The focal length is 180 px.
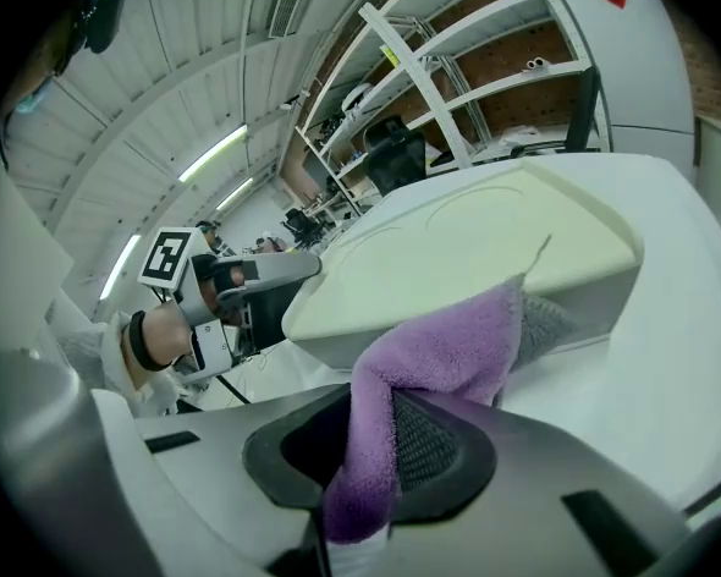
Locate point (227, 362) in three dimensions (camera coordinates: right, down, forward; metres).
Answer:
(-0.121, 0.066, 0.142)

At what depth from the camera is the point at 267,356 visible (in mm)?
2375

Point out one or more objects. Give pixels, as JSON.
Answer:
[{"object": "box", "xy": [469, 246]}, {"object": "cloth", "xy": [433, 350]}]

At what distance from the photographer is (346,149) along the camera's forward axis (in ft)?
9.261

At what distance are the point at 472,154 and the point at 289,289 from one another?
5.591ft

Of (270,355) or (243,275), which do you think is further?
(270,355)

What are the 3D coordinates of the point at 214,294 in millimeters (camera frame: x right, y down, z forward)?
(-136, 4, 148)

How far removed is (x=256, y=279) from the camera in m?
0.161

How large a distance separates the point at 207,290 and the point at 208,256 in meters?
0.031

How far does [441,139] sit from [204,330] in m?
2.580

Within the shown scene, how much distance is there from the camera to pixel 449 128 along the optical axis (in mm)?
1046

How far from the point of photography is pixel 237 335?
0.514ft

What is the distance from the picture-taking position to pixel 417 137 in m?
1.049

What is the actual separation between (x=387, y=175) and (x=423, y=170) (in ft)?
1.089

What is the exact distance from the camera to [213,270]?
5.74 inches

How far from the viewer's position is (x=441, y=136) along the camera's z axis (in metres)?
1.649
